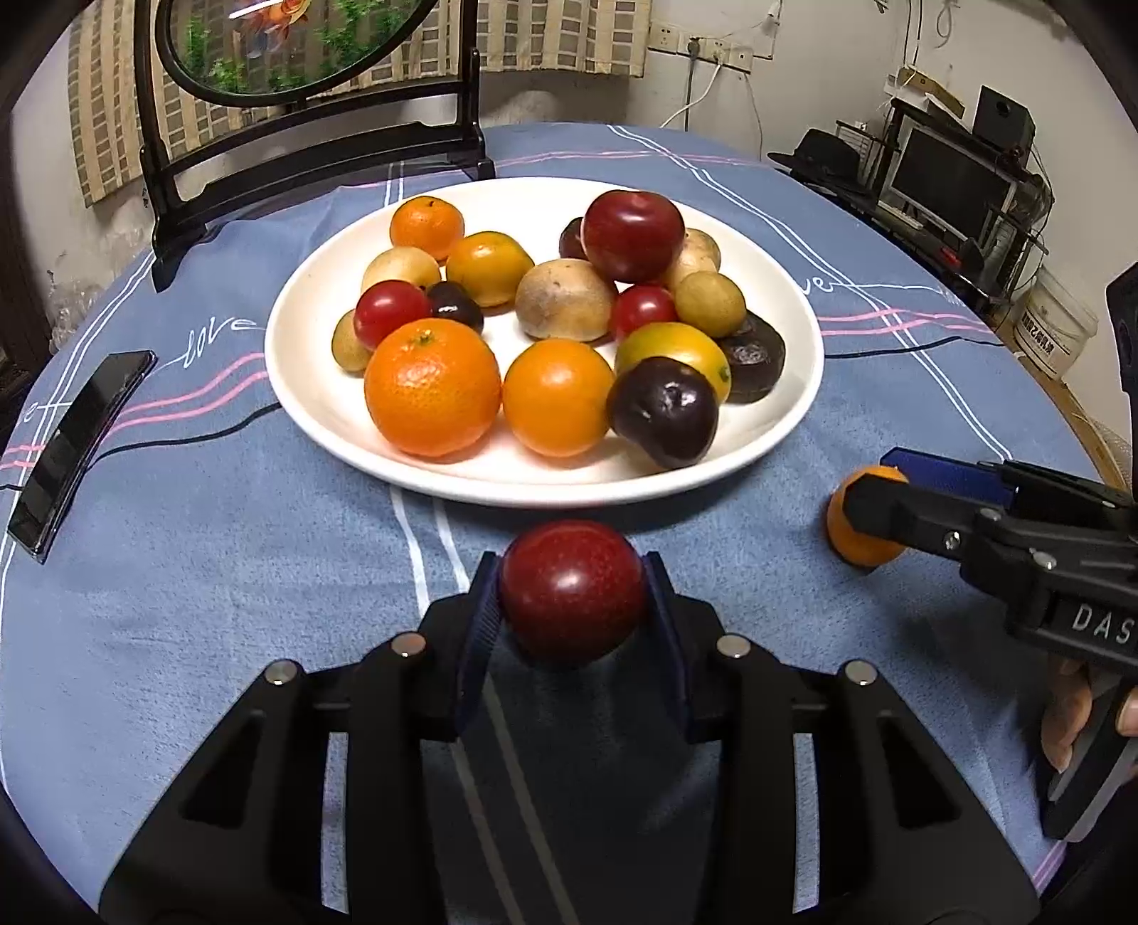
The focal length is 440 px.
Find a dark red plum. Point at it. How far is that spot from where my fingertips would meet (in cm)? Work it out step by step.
Where the fingertips would meet: at (568, 565), depth ≈ 13.1 cm
Dark red plum: at (573, 591), depth ≈ 9.0 cm
Forward = object depth − fingertip depth = 9.0 − 13.1 = -4.1 cm
Right of the fingertips ≈ 0.1 cm
Down from the fingertips ≈ -0.5 cm
Total distance = √(forward² + right² + down²) = √((-4.1)² + 0.1² + (-0.5)²) = 4.1 cm
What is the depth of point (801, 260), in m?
0.274
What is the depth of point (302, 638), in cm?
10.3
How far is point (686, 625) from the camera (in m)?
0.084
